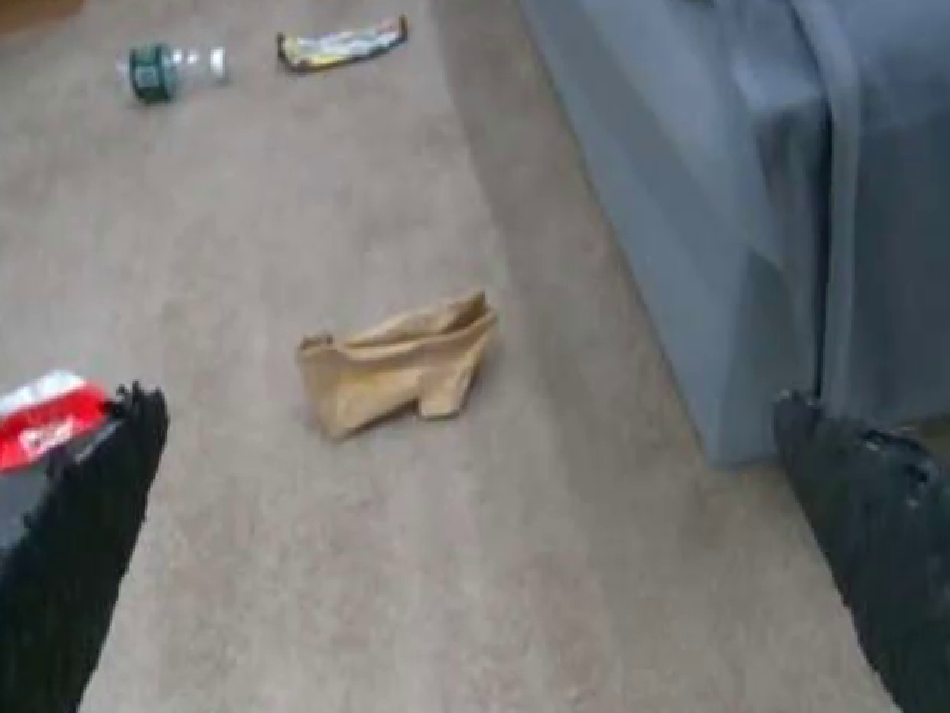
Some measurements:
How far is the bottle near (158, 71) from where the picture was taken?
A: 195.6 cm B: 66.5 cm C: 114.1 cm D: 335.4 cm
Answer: C
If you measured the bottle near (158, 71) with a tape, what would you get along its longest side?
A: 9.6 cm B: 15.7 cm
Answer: B
